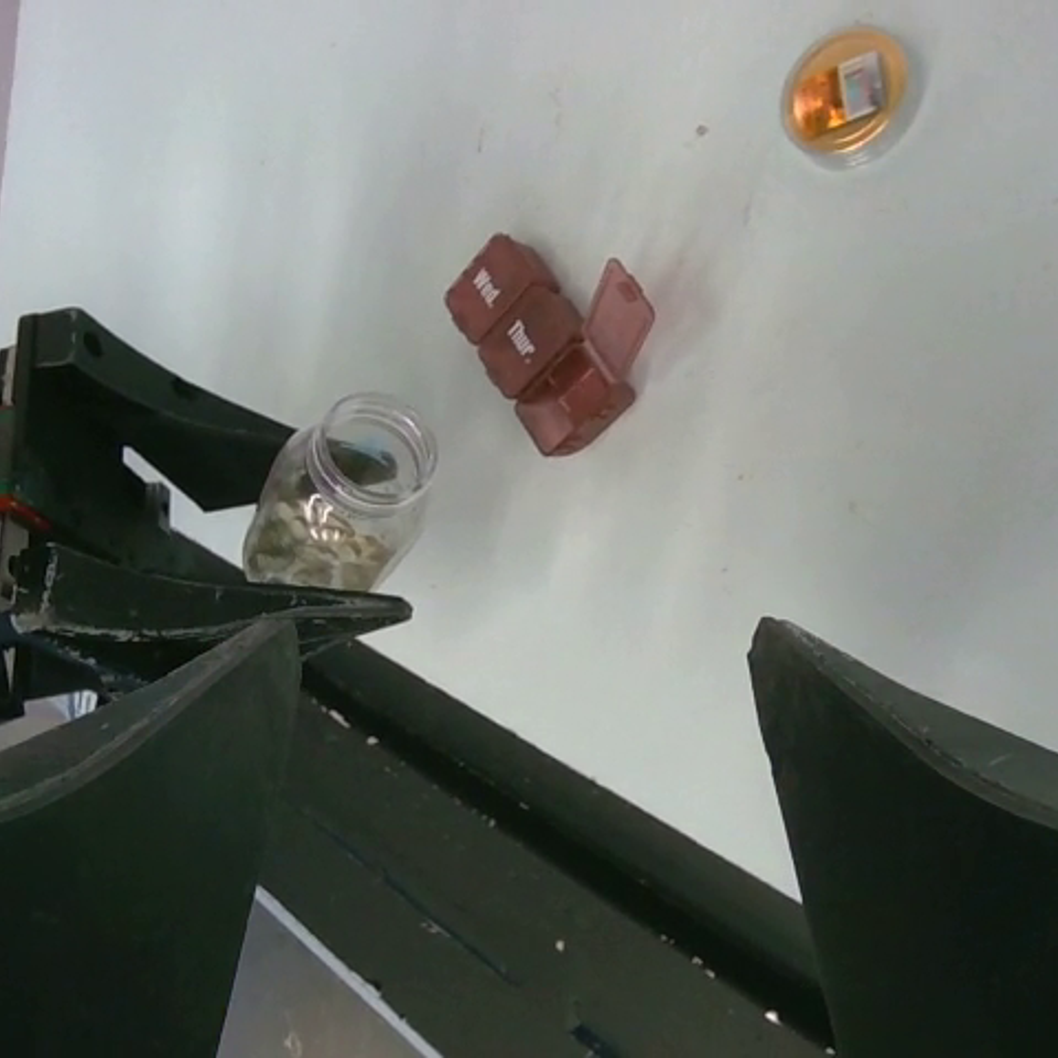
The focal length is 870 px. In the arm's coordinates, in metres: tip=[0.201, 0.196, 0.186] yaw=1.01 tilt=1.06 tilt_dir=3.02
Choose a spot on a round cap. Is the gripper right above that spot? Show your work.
Round cap: pixel (847, 93)
Going straight down, the gripper lands at: (843, 592)
Gap right in the picture ≈ 0.012 m
Gap up in the picture ≈ 0.154 m
Picture right, in the arm's axes = (cos(yaw), sin(yaw)) = (cos(1.01), sin(1.01)) = (0.532, 0.847)
Picture up, in the arm's axes = (-sin(yaw), cos(yaw)) = (-0.847, 0.532)
Move = gap right × picture right + gap up × picture up = 0.012 × (0.532, 0.847) + 0.154 × (-0.847, 0.532) = (-0.124, 0.092) m
Goal = tip + move = (0.201, 0.196) + (-0.124, 0.092) = (0.077, 0.288) m
Distance to move = √((-0.124)² + 0.092²) = 0.154 m
Lined up (within 0.02 m)? 0.154 ≥ 0.02, so no
